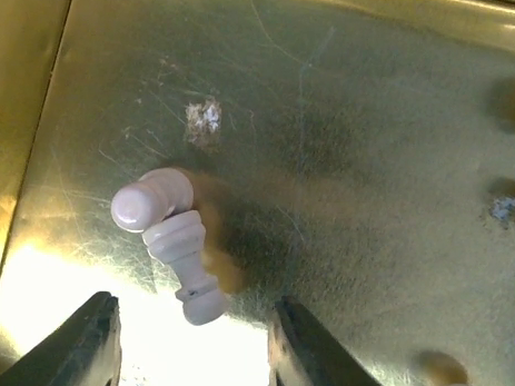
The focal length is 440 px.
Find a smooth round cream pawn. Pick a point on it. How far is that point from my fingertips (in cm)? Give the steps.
Where the fingertips would meet: pixel (199, 312), depth ≈ 9.6 cm
Smooth round cream pawn: pixel (175, 240), depth ≈ 10.9 cm
Ahead = object depth - fingertip depth = 10.9 - 9.6 = 1.3 cm
Right of the fingertips ≈ -0.6 cm
Down from the fingertips ≈ -1.3 cm
Total distance = sqrt(ahead^2 + right^2 + down^2) = sqrt(1.3^2 + (-0.6)^2 + (-1.3)^2) = 1.9 cm
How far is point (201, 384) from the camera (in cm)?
12.3
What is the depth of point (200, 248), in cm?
11.5
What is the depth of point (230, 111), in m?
0.12
